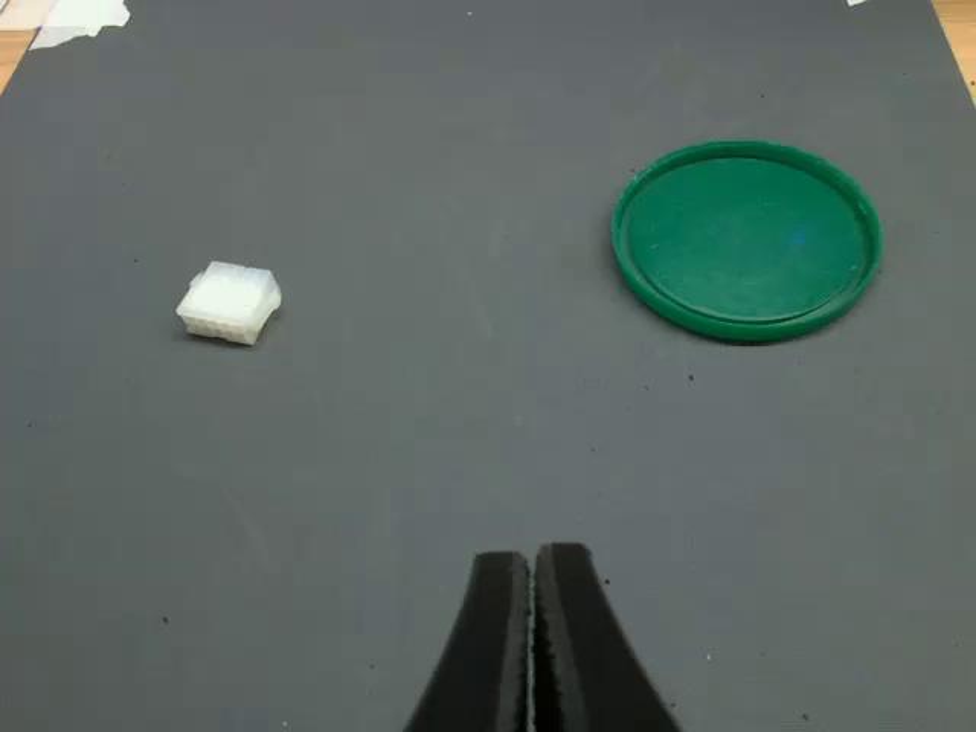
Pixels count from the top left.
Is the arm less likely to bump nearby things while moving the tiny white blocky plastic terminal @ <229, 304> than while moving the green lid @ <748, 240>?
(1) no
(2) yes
2

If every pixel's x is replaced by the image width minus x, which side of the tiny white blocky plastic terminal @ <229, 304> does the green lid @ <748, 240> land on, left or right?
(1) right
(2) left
2

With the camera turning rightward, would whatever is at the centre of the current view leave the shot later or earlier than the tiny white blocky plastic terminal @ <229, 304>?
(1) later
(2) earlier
1

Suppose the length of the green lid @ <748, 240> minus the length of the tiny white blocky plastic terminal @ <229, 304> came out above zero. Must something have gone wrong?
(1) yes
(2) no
2

